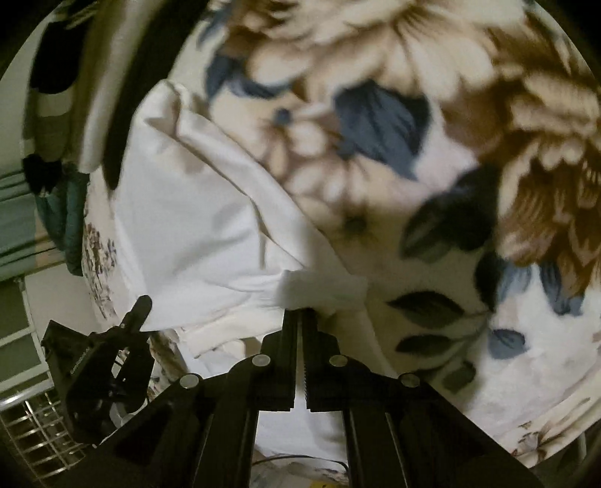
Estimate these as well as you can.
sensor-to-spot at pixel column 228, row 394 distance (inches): 2.3
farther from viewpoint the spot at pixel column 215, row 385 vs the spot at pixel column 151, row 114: spot at pixel column 151, row 114
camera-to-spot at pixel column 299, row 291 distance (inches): 4.6
